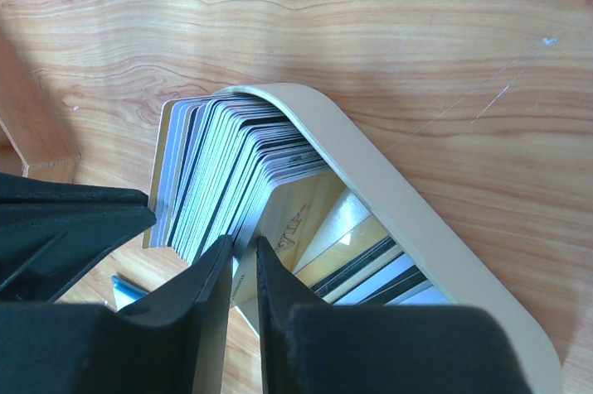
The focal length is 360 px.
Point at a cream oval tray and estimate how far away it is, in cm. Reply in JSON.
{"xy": [447, 261], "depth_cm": 12.4}
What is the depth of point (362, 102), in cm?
15.6
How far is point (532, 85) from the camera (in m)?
0.118
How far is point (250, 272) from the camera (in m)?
0.159
